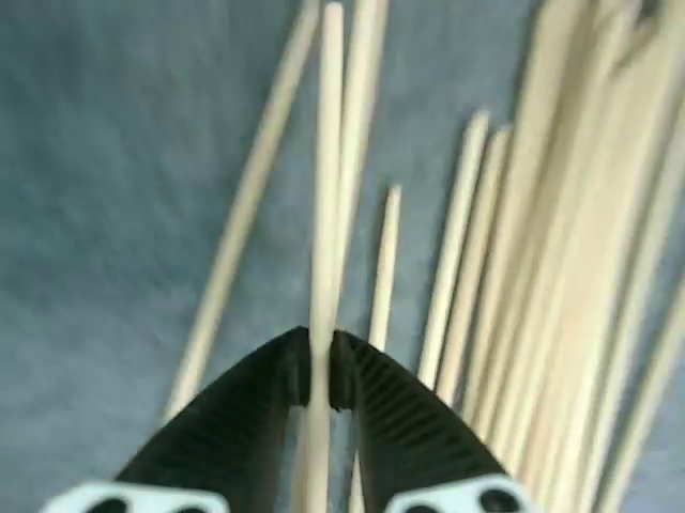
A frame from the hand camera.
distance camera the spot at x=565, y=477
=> Roughly 0.168 metres
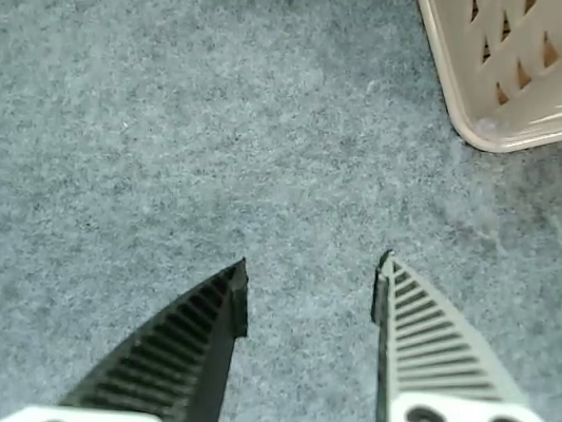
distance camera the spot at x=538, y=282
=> Roughly 0.182 metres
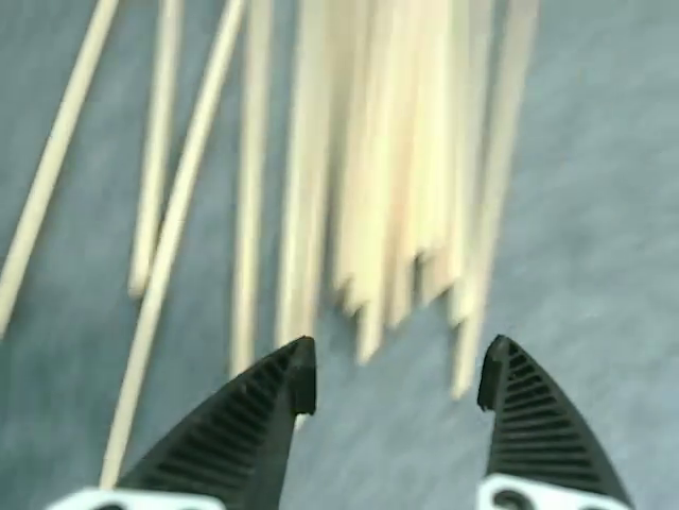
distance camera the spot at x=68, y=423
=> Roughly 0.159 metres
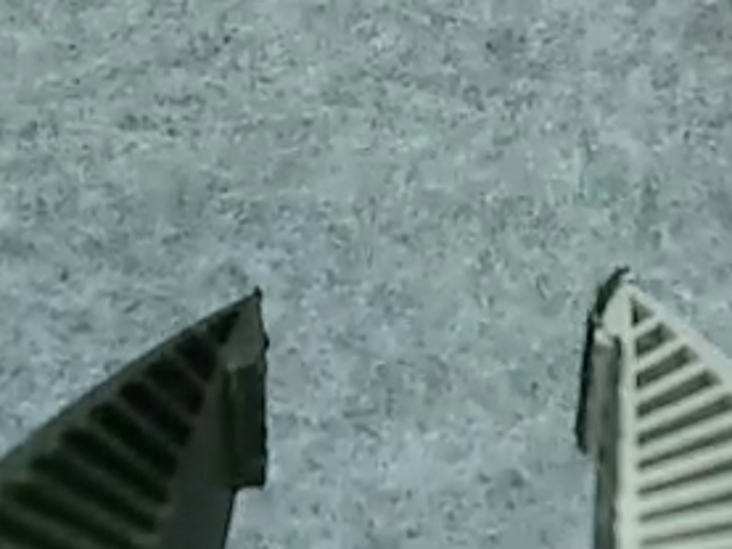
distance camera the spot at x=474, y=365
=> Roughly 0.185 metres
